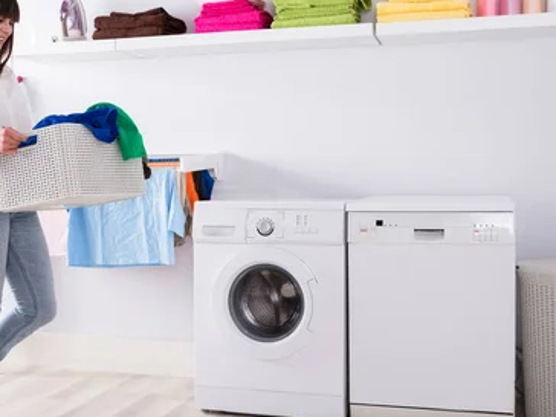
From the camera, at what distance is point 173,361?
3.62 metres

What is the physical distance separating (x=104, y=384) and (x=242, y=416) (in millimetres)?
772

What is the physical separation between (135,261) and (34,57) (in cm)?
115

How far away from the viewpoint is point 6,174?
2.38m

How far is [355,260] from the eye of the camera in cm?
285

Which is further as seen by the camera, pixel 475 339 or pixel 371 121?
pixel 371 121

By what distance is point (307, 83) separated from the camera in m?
3.47

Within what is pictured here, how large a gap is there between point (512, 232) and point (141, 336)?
5.84 ft

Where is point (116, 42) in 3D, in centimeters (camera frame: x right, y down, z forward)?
(-68, -70, 344)

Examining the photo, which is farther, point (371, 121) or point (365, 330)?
point (371, 121)

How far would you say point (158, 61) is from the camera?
3.66 meters

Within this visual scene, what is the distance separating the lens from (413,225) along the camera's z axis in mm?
2784

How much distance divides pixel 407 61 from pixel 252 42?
0.63 meters

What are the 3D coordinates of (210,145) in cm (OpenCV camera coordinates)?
(-30, -27, 360)

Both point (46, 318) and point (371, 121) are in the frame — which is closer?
point (46, 318)

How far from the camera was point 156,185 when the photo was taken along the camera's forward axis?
3.23 metres

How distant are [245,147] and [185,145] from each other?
0.28 meters

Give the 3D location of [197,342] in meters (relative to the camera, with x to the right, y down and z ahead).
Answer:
(-0.30, 0.50, 3.06)

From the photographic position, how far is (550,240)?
319 centimetres

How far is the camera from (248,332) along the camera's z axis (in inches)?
117

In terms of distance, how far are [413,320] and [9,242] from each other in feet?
4.45
